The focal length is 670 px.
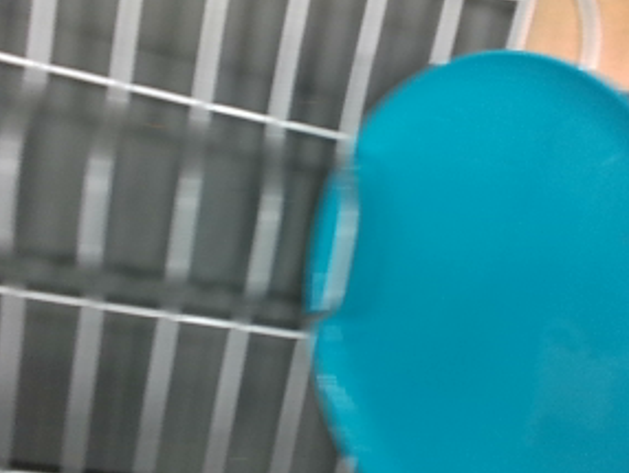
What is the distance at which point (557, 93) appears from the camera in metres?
0.208

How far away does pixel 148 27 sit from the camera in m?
0.281

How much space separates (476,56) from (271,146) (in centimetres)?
10.3

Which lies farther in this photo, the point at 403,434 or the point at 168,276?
the point at 168,276

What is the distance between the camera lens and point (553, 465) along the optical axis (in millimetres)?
212

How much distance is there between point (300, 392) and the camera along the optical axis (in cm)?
31.9

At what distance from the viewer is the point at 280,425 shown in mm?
321

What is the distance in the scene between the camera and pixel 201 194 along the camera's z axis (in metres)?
0.298

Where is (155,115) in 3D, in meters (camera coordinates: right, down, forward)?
(-0.068, -0.051, 0.288)

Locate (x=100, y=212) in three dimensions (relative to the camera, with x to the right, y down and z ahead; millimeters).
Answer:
(-79, -9, 252)

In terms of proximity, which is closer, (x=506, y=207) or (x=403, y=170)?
(x=506, y=207)

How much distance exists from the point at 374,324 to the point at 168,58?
0.141 meters

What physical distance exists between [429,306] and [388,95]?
0.100 meters

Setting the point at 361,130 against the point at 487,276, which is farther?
the point at 361,130

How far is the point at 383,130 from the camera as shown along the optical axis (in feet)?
0.888

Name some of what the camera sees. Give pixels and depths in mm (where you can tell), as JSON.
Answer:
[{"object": "rack wires", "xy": [183, 223]}, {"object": "plate", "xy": [502, 287], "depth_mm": 229}]

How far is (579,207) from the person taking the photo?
20.5cm

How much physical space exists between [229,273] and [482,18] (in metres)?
0.160
